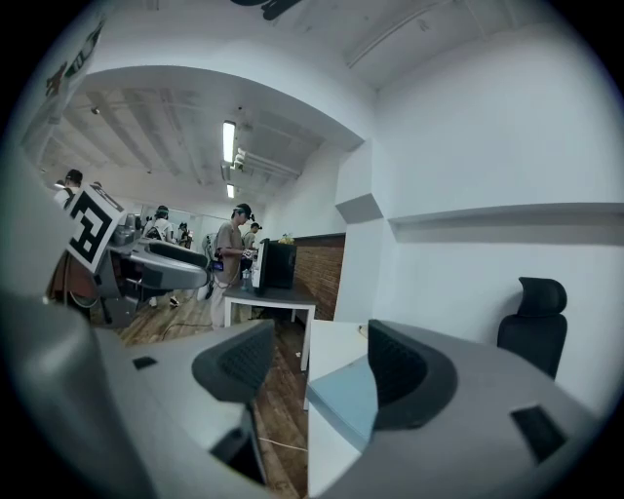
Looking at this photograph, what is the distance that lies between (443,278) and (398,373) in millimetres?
1015

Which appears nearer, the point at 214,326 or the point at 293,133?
the point at 214,326

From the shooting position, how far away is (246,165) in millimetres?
2638

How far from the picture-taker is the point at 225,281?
1.41 metres

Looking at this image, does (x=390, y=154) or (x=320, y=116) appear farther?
(x=390, y=154)

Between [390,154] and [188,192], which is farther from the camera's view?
[188,192]

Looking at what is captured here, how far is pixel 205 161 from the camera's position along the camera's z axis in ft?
10.46

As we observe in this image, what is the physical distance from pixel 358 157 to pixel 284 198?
274.9 cm

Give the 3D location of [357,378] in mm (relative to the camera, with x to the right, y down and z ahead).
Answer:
(112, 370, 321)

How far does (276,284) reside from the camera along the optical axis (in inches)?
59.98

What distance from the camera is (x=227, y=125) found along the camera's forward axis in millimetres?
1636

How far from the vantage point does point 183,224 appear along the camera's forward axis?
13.012ft

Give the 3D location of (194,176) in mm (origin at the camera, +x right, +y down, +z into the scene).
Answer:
(-4321, -2473, 3952)

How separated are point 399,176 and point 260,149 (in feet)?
9.48

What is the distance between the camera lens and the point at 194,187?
13.186 feet

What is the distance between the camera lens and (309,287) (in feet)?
7.10

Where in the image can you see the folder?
(344,398)

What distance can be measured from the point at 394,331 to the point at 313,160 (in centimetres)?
290.3
